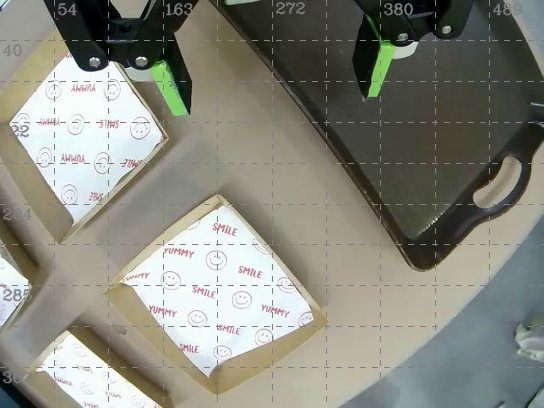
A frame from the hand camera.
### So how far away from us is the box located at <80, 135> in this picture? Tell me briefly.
Relative to the camera, the box located at <80, 135> sits at a depth of 22.2 centimeters.

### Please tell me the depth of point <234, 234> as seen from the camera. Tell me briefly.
The camera is separated from point <234, 234> by 24.9 centimeters.

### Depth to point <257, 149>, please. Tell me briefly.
From where the picture was taken, point <257, 149> is about 24.2 centimeters away.

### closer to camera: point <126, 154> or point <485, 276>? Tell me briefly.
Measured from the camera, the closer of point <126, 154> and point <485, 276> is point <126, 154>.

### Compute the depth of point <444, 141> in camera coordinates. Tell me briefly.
The distance from the camera to point <444, 141> is 25.5 centimeters.

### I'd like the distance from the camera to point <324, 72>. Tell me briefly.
The depth of point <324, 72> is 23.3 centimeters.

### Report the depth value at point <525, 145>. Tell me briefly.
The z-distance from the camera to point <525, 145> is 26.1 centimeters.

